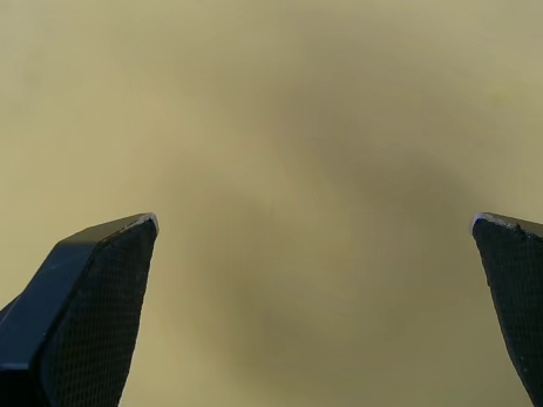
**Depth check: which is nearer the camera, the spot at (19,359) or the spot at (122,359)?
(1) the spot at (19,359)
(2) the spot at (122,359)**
1

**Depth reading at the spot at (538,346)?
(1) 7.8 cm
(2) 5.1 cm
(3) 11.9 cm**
1

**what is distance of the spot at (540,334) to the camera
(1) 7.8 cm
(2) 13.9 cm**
1

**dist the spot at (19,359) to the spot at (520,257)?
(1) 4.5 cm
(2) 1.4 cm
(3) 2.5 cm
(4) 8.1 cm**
4

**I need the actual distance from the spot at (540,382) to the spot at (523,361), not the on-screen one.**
0.6 cm

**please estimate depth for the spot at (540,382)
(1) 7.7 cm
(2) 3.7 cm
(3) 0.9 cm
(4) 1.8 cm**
1

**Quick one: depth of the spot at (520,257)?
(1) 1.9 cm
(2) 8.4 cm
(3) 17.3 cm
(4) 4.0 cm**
2

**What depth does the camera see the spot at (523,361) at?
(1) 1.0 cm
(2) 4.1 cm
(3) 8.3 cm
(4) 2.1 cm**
3

